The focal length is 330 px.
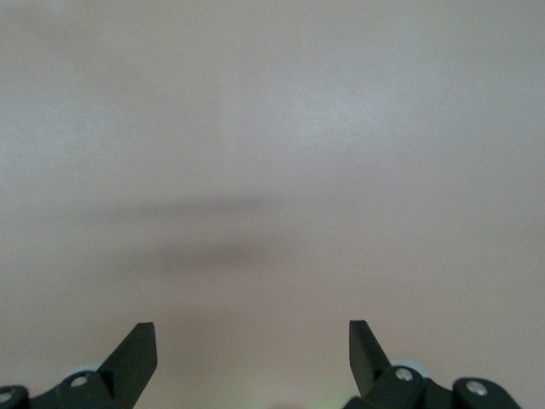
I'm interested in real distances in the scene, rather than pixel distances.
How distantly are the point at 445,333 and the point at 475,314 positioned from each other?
0.224 ft

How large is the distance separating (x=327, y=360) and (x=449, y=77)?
0.582 meters

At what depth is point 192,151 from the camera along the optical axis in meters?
0.605

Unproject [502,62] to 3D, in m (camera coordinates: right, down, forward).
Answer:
(0.390, -0.245, 0.558)

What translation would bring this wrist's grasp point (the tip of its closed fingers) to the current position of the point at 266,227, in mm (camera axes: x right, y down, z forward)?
(-4, -18, 464)

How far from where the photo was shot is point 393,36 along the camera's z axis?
55.7cm

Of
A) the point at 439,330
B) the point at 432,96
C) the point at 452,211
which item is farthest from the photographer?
the point at 439,330

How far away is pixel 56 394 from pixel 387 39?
0.628 metres

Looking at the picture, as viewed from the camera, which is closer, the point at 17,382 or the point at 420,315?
the point at 420,315

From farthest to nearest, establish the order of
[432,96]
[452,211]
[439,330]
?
[439,330] → [452,211] → [432,96]

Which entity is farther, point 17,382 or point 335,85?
point 17,382

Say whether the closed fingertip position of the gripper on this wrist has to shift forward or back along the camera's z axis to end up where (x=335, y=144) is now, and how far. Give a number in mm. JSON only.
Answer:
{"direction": "forward", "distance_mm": 430}

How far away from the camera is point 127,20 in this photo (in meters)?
0.567

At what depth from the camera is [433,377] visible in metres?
0.670

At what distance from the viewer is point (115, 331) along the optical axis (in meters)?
0.673

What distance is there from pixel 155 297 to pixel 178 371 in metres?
0.171

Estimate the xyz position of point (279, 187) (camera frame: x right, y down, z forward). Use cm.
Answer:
(0.9, -3.5, 61.2)

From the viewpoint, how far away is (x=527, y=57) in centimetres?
55.5

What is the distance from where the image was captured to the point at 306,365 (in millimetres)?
678

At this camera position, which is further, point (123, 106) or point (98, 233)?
point (98, 233)

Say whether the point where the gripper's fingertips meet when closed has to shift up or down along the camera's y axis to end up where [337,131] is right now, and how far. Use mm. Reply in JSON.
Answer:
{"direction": "up", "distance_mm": 192}

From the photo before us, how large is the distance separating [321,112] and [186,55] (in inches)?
10.14

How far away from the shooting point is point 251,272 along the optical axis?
64.6 cm

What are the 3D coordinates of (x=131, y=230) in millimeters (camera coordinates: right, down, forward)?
(-277, 48, 637)

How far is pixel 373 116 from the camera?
22.94 inches

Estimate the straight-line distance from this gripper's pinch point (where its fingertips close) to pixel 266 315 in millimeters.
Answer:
524

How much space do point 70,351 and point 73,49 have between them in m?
0.595
